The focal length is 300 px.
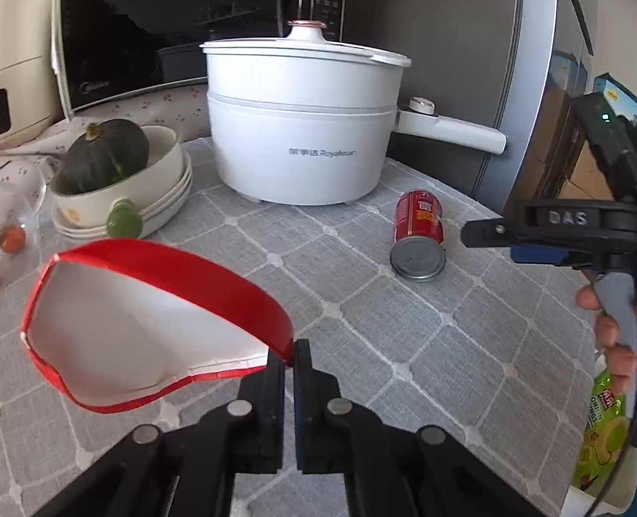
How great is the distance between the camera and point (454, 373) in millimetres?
203

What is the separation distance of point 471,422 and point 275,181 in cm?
28.0

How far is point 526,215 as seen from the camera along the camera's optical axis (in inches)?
5.32

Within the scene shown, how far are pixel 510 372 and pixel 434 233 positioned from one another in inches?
5.43

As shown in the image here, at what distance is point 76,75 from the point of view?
238mm

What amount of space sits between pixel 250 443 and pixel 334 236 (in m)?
0.254

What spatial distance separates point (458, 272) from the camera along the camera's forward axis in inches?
11.35

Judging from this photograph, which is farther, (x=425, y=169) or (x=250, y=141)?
(x=425, y=169)

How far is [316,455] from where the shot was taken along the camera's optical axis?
0.062 meters

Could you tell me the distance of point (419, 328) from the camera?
0.762ft

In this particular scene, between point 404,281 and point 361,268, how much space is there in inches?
1.64

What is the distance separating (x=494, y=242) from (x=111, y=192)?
300 mm

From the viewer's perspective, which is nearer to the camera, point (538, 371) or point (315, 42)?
point (538, 371)

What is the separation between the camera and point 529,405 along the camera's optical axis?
0.181 metres

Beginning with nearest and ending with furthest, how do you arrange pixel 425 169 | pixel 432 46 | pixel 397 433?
pixel 397 433, pixel 432 46, pixel 425 169

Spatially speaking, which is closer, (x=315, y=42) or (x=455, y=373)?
(x=455, y=373)

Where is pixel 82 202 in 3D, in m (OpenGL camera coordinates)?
(-0.211, 0.055, -0.209)

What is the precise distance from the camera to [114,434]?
133 mm

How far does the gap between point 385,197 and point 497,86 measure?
13.00 inches

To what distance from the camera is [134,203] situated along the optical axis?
9.17 inches

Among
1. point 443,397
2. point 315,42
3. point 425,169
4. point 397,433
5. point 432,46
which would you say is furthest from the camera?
point 425,169

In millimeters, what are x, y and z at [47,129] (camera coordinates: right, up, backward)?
(-433, 222, -308)

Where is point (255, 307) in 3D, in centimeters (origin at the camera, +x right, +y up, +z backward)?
(-2.2, -1.7, -10.1)
